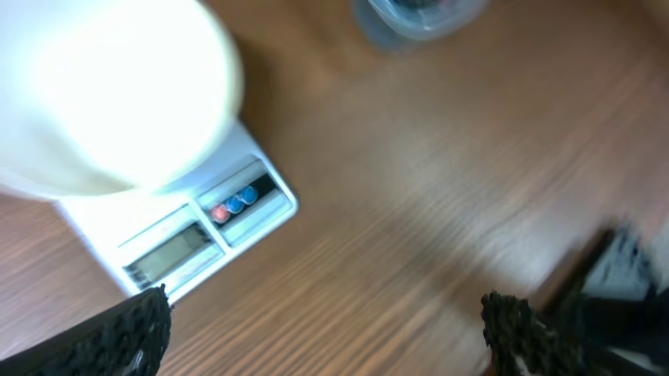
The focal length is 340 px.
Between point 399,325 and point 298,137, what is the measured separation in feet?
0.70

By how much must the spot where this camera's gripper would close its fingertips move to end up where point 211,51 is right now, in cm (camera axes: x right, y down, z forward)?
(-8.7, -13.2, 14.6)

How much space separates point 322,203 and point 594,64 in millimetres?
474

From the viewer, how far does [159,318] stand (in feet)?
0.29

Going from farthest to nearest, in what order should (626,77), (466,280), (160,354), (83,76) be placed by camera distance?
(626,77), (466,280), (83,76), (160,354)

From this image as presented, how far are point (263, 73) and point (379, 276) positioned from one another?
0.24m

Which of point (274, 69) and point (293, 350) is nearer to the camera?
point (293, 350)

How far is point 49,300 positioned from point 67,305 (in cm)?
1.3

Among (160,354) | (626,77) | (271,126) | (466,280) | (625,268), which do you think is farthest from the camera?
(626,77)

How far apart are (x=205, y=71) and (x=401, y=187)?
0.723ft

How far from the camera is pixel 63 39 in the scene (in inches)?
9.93

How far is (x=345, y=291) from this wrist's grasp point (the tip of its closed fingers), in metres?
0.24

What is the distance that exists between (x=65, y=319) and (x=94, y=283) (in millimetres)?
31

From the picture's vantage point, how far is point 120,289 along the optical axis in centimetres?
27.3

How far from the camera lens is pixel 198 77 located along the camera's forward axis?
10.86 inches

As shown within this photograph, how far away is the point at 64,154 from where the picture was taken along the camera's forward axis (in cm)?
24.3

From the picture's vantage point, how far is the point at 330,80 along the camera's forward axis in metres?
0.37

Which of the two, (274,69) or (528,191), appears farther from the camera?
(528,191)

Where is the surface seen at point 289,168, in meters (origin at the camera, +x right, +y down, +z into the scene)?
(-0.045, -0.020, 0.335)

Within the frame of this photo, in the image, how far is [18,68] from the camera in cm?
23.5

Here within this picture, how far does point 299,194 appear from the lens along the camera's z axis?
1.090ft

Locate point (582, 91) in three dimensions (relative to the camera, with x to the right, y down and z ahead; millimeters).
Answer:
(354, -140, 479)

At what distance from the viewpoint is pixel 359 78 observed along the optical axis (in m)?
0.38

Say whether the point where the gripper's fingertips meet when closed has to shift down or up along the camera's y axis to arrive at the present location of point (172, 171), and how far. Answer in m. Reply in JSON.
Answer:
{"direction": "up", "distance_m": 0.045}

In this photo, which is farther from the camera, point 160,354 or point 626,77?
point 626,77

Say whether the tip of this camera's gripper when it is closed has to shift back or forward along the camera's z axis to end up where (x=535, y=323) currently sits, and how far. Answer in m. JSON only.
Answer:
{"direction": "back", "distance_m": 0.017}

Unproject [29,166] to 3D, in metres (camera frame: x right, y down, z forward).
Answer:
(-0.194, -0.014, 0.213)
